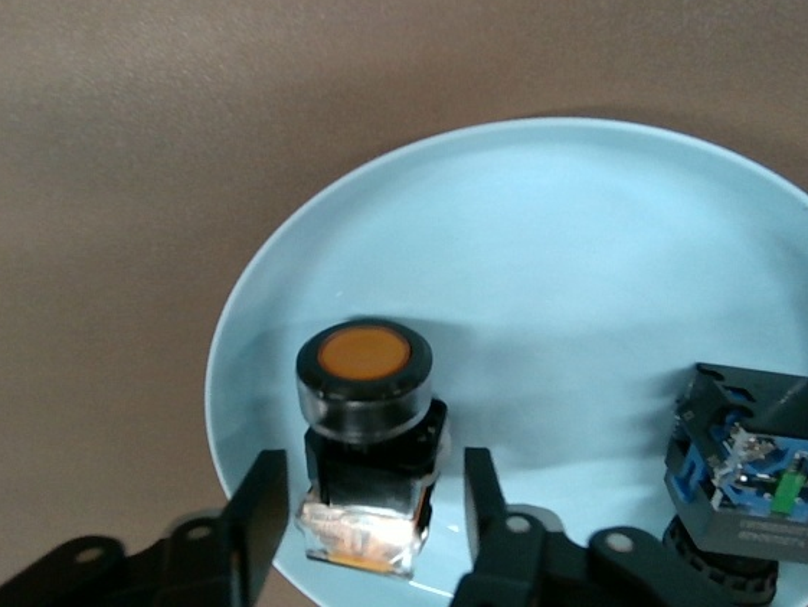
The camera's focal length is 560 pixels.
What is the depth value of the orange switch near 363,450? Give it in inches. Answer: Looks like 5.7 inches.
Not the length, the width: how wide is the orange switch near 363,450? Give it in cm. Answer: Somewhere near 3.7 centimetres.
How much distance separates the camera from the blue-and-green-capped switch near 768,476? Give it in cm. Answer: It's about 13.1 centimetres away.
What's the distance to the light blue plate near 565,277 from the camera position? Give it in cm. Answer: The camera is 14.5 centimetres from the light blue plate near 565,277.
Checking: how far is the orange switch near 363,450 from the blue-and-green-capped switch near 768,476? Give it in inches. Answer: Close to 3.9 inches.
